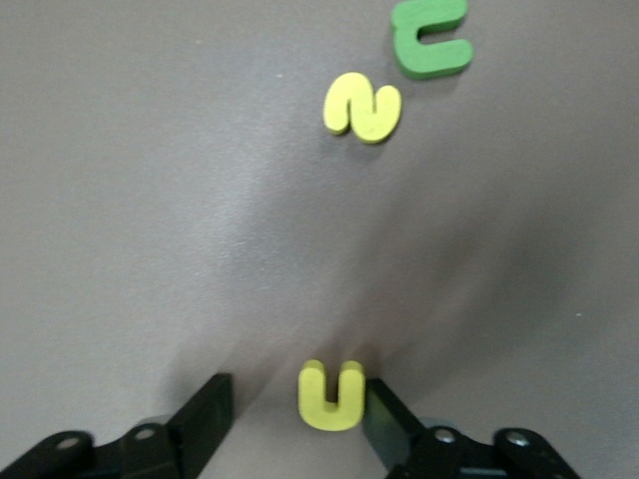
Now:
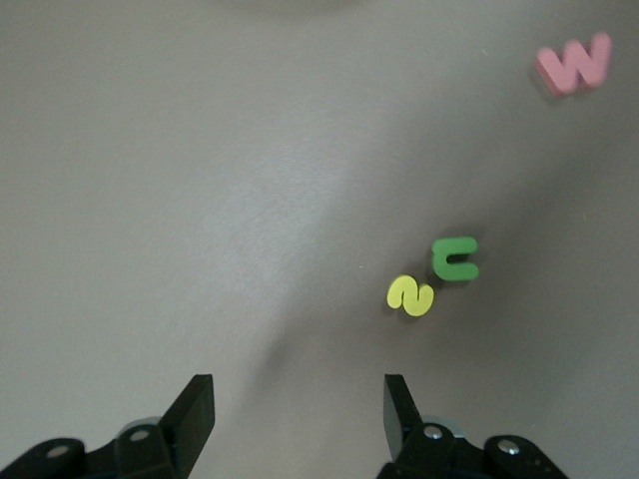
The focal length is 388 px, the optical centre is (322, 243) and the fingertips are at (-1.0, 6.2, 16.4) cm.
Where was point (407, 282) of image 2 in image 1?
[353, 83]
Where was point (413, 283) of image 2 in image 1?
[365, 84]
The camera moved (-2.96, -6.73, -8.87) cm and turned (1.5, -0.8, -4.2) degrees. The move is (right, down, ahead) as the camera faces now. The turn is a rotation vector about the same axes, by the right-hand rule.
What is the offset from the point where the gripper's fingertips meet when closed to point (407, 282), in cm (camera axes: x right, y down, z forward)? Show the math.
Same point in image 1: (353, 83)
Lens distortion: small
Without the rotation = (353, 83) rotated by (-1.5, 0.8, 4.2) degrees = (369, 97)
Shift in y = 97 − 282 = -185 px
Pixels from centre = 97 − 243 = -146 px
Depth = (focal length × move down − pixels from centre × move ahead) ÷ shift = (388 × (-6.73) − (-146) × (-8.87)) ÷ (-185) = (-2611.24 − 1295.02) ÷ (-185) = -3906.26 ÷ (-185) = 21.1 cm
Right of the camera = (x − centre x) × depth ÷ focal length = (407 − 322) × 21.1 ÷ 388 = 4.6 cm
Down from the camera = (y − centre y) × depth ÷ focal length = (282 − 243) × 21.1 ÷ 388 = 2.1 cm
From the fingertips = (right, down, depth) − fingertips = (4.6, 2.1, 21.1) − (-1.0, 6.2, 16.4) = (5.6, -4.1, 4.7) cm
Between the fingers? no
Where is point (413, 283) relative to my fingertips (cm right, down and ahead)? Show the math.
Same point in image 1: (365, 84)
Lens distortion: small
Without the rotation = (365, 84) rotated by (-1.5, 0.8, 4.2) degrees = (381, 99)
Shift in y = 99 − 283 = -184 px
Pixels from centre = 99 − 243 = -144 px
Depth = (focal length × move down − pixels from centre × move ahead) ÷ shift = (388 × (-6.73) − (-144) × (-8.87)) ÷ (-184) = (-2611.24 − 1277.28) ÷ (-184) = -3888.52 ÷ (-184) = 21.1 cm
Right of the camera = (x − centre x) × depth ÷ focal length = (413 − 322) × 21.1 ÷ 388 = 4.9 cm
Down from the camera = (y − centre y) × depth ÷ focal length = (283 − 243) × 21.1 ÷ 388 = 2.2 cm
From the fingertips = (right, down, depth) − fingertips = (4.9, 2.2, 21.1) − (-1.0, 6.2, 16.4) = (5.9, -4.0, 4.7) cm
Between the fingers? no
